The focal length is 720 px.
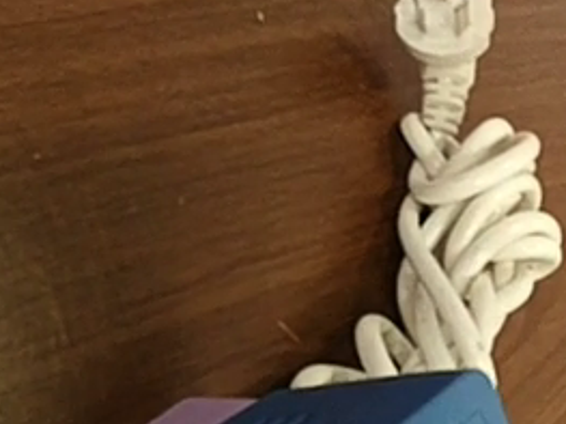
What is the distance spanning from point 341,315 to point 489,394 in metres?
0.108

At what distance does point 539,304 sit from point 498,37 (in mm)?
124

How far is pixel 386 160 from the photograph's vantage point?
0.251 metres

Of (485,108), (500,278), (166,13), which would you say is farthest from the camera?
(485,108)

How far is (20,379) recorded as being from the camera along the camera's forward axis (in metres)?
0.155

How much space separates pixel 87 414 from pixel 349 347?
0.294 feet

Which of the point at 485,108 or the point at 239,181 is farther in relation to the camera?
the point at 485,108

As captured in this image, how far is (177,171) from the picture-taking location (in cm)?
19.5

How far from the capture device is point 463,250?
221mm

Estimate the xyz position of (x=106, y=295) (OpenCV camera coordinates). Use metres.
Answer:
(-0.043, 0.020, 0.174)

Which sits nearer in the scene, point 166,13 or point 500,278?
point 166,13

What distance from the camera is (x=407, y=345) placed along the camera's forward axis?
0.208 m

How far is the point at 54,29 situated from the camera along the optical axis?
0.594 ft

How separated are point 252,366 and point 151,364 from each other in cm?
3.2

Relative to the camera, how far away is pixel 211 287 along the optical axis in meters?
0.194

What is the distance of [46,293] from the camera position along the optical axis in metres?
0.164

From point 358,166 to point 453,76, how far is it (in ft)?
0.155

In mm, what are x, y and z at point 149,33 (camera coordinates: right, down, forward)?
(-37, -51, 200)

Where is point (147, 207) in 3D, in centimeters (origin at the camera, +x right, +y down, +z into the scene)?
(-3.5, -0.1, 18.7)

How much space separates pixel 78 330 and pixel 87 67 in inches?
2.71

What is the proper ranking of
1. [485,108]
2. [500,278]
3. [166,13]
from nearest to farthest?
[166,13]
[500,278]
[485,108]

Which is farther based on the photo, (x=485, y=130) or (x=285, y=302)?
(x=485, y=130)

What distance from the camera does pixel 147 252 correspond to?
7.23 inches
